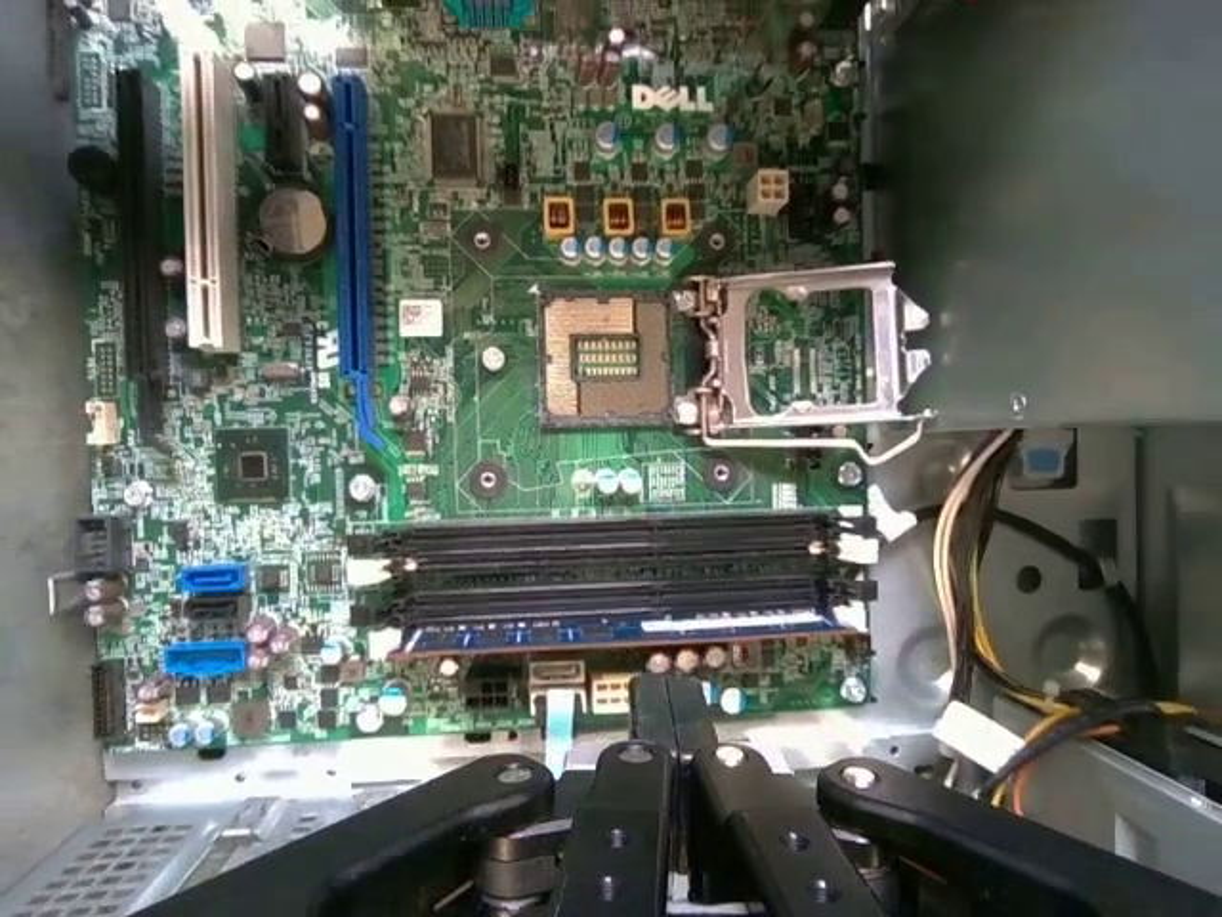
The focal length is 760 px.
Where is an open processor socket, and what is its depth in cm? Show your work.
Position in the image: (608, 358)
Opposite edges: (605, 295), (605, 425)
Size in the image = 425 - 295 = 130 px
Actual size ≈ 4.1 cm
Depth = focal length · actual size / size in the image = 760 · 4.1 / 130 = 24.0 cm
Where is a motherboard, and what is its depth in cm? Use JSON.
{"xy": [480, 365], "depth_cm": 23.7}
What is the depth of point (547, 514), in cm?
24.0
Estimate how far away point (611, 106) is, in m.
0.239
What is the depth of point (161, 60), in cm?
22.4
